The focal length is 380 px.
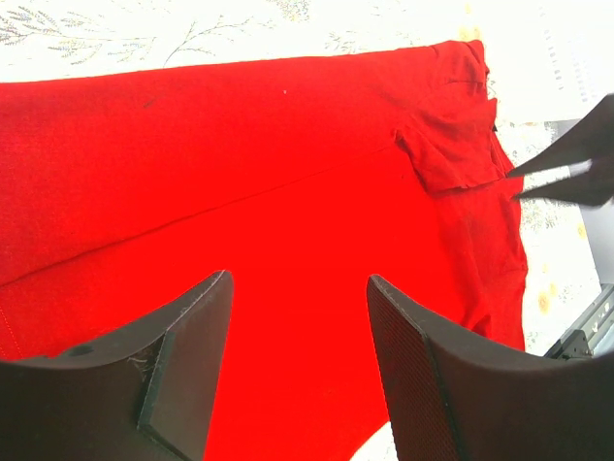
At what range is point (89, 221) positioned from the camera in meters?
0.228

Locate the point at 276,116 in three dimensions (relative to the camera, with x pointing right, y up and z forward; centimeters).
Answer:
(-2.5, 9.6, 32.2)

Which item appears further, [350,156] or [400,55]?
[400,55]

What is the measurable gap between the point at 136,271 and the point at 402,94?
1.089ft

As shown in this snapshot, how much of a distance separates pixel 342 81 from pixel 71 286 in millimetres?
294

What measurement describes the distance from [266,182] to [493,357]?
25.5 cm

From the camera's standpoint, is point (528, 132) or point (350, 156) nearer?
point (350, 156)

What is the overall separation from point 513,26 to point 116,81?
2.177ft

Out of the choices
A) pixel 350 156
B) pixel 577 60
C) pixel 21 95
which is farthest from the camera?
pixel 577 60

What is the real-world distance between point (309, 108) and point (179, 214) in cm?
15.7

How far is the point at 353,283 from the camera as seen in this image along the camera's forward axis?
34.7 centimetres

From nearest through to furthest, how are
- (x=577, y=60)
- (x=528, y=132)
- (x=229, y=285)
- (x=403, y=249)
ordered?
(x=229, y=285) → (x=403, y=249) → (x=528, y=132) → (x=577, y=60)

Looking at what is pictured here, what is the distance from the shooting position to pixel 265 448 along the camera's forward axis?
0.901 ft

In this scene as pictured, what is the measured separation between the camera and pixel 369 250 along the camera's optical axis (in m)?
0.365

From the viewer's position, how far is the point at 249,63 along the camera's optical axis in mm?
316

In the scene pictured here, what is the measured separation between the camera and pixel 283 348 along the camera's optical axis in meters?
0.296

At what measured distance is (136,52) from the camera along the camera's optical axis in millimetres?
266

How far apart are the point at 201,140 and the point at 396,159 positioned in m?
0.216

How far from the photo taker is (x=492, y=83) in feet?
1.869

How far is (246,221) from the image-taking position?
293 mm

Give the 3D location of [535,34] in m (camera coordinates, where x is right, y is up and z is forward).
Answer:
(0.414, 0.354, 0.691)

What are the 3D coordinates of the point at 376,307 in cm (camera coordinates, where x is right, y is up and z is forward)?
(2.3, -2.6, 12.7)

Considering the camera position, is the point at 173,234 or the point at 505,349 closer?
the point at 505,349
